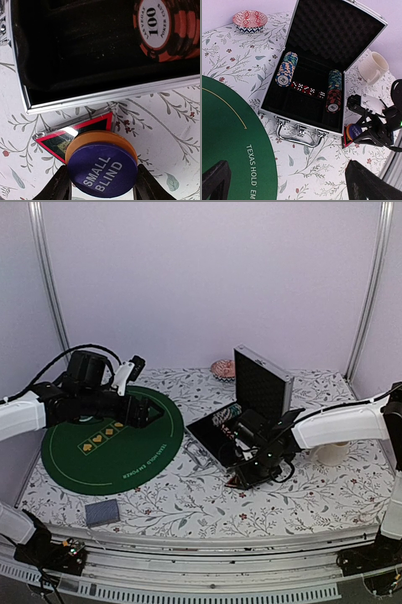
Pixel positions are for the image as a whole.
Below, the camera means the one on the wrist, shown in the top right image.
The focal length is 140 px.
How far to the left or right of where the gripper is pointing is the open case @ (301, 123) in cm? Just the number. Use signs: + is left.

-2.9

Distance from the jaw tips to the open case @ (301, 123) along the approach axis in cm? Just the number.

18.4

